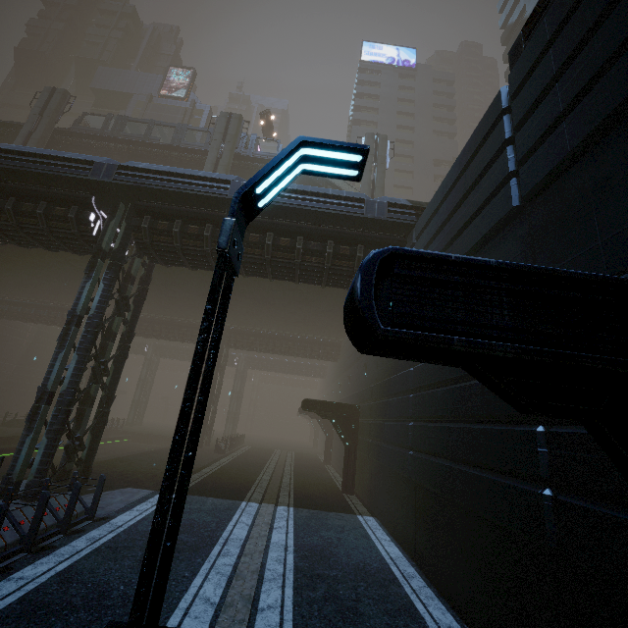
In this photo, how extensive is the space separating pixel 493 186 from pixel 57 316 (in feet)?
129

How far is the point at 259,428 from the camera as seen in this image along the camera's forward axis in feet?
217

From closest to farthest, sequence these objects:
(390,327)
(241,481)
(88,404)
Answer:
1. (390,327)
2. (88,404)
3. (241,481)

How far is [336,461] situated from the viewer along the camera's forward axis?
27766 mm

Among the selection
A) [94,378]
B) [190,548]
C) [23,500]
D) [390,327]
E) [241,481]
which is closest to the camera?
[390,327]

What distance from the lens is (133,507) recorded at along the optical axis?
11250 millimetres

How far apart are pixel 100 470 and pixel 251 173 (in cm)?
2720

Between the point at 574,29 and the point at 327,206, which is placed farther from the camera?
the point at 327,206

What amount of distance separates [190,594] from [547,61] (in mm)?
12818

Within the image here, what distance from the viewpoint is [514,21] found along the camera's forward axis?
3425 centimetres

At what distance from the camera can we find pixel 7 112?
60250 mm

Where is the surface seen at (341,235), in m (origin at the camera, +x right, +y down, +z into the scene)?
(1.23, -3.43, 13.80)

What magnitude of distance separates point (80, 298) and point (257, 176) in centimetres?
1394

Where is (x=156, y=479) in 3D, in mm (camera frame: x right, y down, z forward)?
(-7927, 8322, 15805)

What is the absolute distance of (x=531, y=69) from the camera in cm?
659

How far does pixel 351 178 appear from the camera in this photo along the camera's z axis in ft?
8.66

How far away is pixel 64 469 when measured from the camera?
13078 millimetres

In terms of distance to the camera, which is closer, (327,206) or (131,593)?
(131,593)

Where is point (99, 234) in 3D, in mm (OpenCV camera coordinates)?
(-9991, -3727, 14633)

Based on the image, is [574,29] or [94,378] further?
[94,378]

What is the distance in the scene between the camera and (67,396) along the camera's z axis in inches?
454

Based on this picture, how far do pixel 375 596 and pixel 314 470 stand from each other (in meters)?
18.8

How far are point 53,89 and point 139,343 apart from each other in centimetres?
3065
